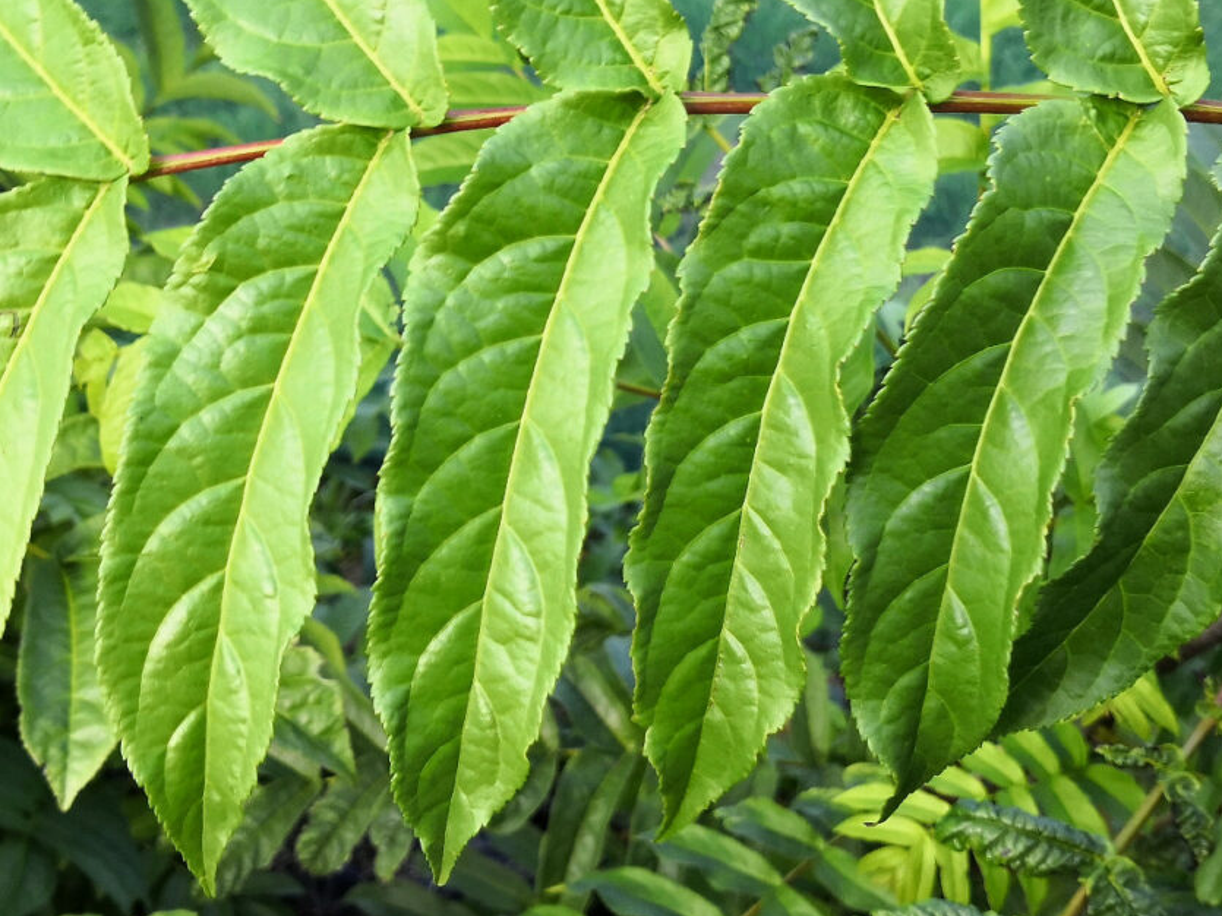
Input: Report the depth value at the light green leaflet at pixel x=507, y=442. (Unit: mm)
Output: approximately 310 millimeters
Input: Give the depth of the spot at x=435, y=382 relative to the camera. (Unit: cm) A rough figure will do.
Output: approximately 31 centimeters
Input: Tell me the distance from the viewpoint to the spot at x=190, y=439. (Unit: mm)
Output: approximately 313 millimeters
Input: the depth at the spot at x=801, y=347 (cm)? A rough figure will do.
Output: approximately 31 centimeters
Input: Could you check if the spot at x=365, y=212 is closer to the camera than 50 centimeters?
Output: yes
